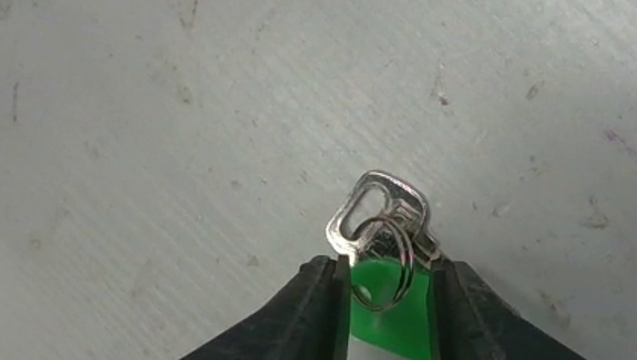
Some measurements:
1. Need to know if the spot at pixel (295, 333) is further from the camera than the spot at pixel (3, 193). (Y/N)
N
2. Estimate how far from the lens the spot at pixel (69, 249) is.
Roughly 8.0 in.
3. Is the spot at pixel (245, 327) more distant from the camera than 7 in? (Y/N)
N
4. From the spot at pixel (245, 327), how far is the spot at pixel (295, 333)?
I'd say 0.3 in.
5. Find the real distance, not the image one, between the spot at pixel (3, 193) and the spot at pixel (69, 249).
It's about 1.1 in.
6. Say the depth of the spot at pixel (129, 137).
I'd estimate 7.5 in.
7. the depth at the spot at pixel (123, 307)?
I'd estimate 7.8 in.
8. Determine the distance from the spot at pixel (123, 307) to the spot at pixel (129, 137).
Just about 2.0 in.
